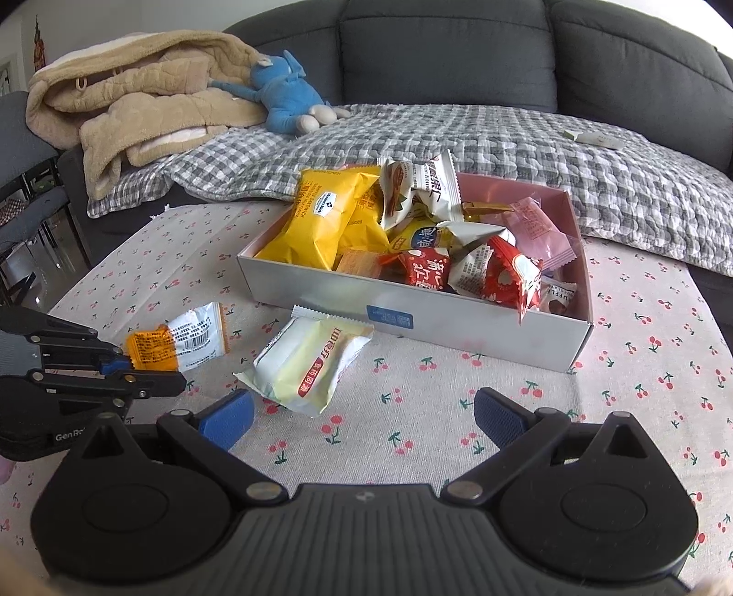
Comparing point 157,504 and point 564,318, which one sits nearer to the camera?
point 157,504

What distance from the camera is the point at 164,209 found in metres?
0.549

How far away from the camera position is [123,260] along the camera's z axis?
15.59 inches

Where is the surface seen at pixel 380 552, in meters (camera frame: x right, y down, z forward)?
(0.003, 0.036, 0.042)

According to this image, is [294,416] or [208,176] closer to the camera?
[294,416]

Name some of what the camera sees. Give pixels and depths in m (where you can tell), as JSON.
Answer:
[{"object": "cream snack packet", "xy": [312, 362]}, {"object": "filled snack box", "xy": [412, 317], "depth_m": 0.213}]

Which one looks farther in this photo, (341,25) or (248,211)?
(341,25)

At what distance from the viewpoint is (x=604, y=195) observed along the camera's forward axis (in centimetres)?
29.0

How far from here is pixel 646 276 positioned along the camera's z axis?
25.4cm

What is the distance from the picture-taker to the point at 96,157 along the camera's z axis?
530 millimetres

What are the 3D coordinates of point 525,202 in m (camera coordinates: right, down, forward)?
(0.138, -0.093, 0.257)

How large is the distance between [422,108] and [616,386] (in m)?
0.707

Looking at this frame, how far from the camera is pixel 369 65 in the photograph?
0.716 m

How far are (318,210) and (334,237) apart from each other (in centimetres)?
2.3

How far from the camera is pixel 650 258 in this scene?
0.275 meters

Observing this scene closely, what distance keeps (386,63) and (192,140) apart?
510mm

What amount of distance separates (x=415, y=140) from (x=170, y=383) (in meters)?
0.400

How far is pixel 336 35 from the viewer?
0.729 m
